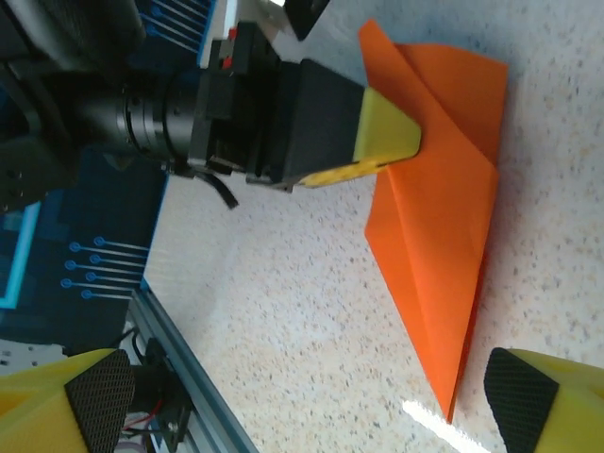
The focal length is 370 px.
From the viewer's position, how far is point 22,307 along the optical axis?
68.3 centimetres

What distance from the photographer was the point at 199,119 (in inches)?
6.47

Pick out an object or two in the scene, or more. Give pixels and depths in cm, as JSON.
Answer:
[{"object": "folded paper", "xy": [444, 226], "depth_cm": 18.5}]

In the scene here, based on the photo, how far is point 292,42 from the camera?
0.43 meters

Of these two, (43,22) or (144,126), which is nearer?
(43,22)

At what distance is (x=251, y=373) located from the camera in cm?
35.7

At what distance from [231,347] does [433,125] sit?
1.026 feet

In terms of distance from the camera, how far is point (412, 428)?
0.21 metres

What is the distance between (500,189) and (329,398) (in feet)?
0.60

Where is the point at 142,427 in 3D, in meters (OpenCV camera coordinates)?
(-0.236, 0.289, 0.538)

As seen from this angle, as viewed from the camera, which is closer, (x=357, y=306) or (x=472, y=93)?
(x=472, y=93)

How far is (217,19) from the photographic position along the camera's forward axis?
69.0 centimetres

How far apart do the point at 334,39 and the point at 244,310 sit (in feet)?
0.94

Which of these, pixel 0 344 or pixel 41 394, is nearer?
pixel 41 394

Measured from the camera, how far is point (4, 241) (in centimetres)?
65.2

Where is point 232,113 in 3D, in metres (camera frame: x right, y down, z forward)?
(-0.031, -0.051, 0.162)

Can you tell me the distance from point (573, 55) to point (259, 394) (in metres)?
0.34

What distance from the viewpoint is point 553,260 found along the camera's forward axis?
0.561 feet
